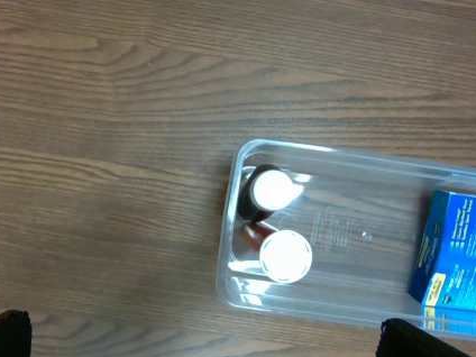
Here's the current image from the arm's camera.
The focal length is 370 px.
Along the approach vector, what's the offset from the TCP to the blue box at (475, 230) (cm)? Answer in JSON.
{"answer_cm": 22.7}
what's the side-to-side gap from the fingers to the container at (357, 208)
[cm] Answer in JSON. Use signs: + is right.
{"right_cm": 16.1}
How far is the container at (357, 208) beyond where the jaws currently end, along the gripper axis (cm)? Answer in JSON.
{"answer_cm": 27.0}
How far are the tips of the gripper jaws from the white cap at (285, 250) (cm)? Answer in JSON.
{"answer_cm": 15.0}
